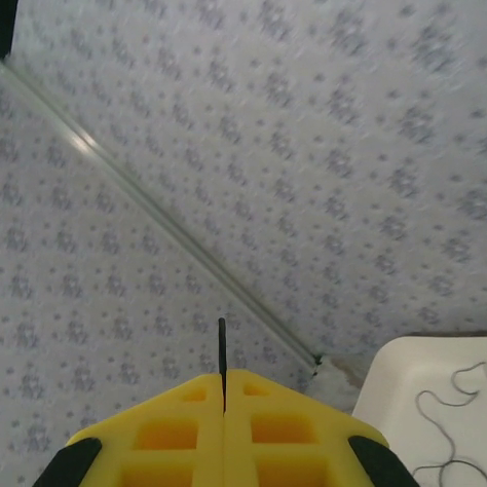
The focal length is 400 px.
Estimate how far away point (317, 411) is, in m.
0.071
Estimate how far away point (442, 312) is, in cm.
65.9
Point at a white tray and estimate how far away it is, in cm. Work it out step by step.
Position in the image: (486, 427)
Edges: (434, 464), (451, 338)
Apparent span = √((451 − 434)² + (464 − 338)²) = 127 px
Actual span ≈ 19.2 cm
Depth = focal length × actual span / apparent span = 400 × 19.2 / 127 = 60.5 cm
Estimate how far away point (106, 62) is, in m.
0.645
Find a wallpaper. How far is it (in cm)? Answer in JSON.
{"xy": [346, 142], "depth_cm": 52.1}
